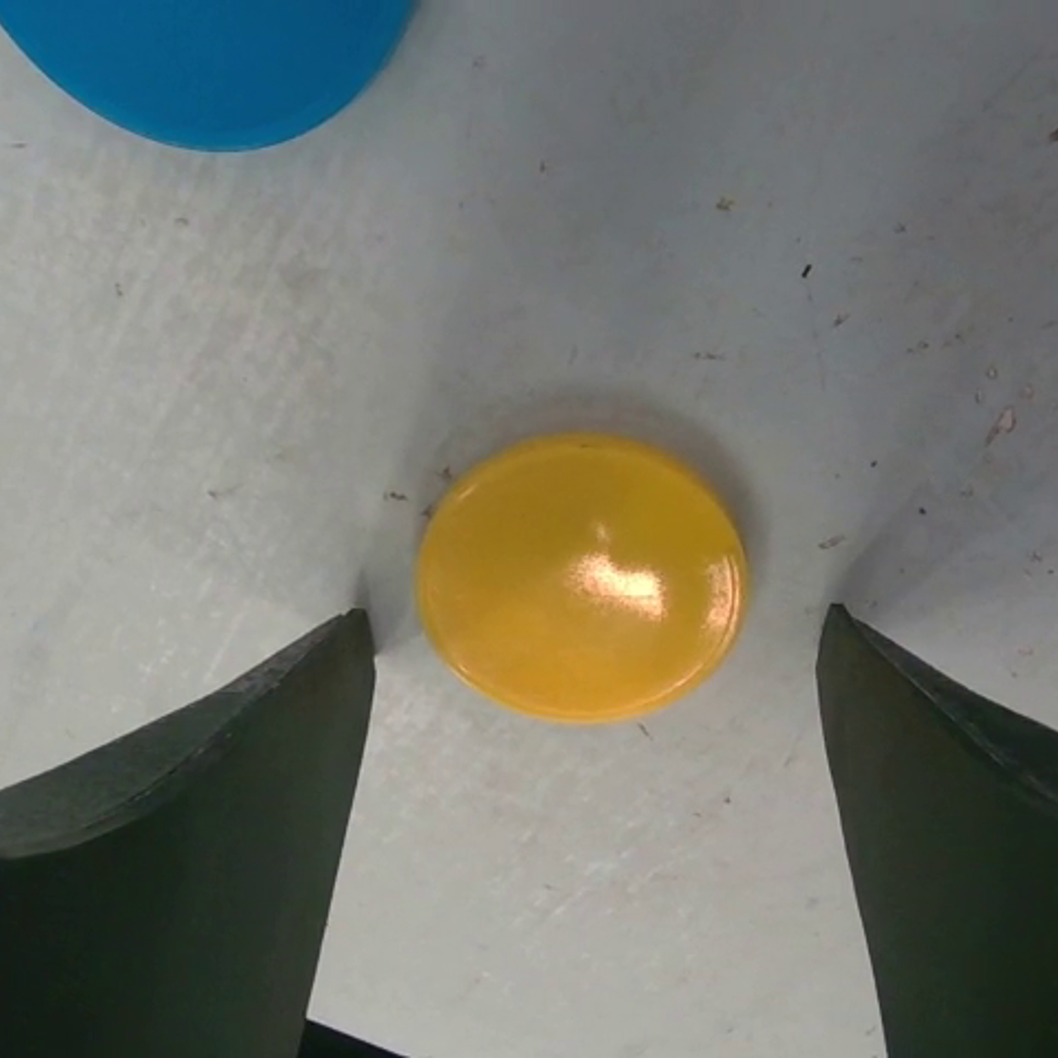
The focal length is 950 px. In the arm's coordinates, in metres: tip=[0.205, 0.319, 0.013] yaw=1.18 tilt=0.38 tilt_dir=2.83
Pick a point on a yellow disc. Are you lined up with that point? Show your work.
Yellow disc: pixel (585, 585)
Where the gripper would land: (592, 636)
Offset right in the image ≈ 0.000 m
Offset up in the image ≈ 0.012 m
Image right, in the arm's axes = (cos(yaw), sin(yaw)) = (cos(1.18), sin(1.18)) = (0.381, 0.925)
Image up, in the arm's axes = (-sin(yaw), cos(yaw)) = (-0.925, 0.381)
Move = offset right × image right + offset up × image up = 0.000 × (0.381, 0.925) + 0.012 × (-0.925, 0.381) = (-0.011, 0.005) m
Goal = tip + move = (0.205, 0.319) + (-0.011, 0.005) = (0.194, 0.324) m
Distance to move = √((-0.011)² + 0.005²) = 0.012 m
Lined up (within 0.02 m)? 0.012 < 0.02, so yes
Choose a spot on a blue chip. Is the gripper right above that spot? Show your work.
Blue chip: pixel (214, 76)
Where the gripper would land: (592, 636)
Offset right in the image ≈ -0.043 m
Offset up in the image ≈ 0.081 m
Image right, in the arm's axes = (cos(yaw), sin(yaw)) = (cos(1.18), sin(1.18)) = (0.381, 0.925)
Image up, in the arm's axes = (-sin(yaw), cos(yaw)) = (-0.925, 0.381)
Move = offset right × image right + offset up × image up = -0.043 × (0.381, 0.925) + 0.081 × (-0.925, 0.381) = (-0.091, -0.009) m
Goal = tip + move = (0.205, 0.319) + (-0.091, -0.009) = (0.114, 0.310) m
Distance to move = √((-0.091)² + (-0.009)²) = 0.091 m
Lined up (within 0.02 m)? 0.091 ≥ 0.02, so no
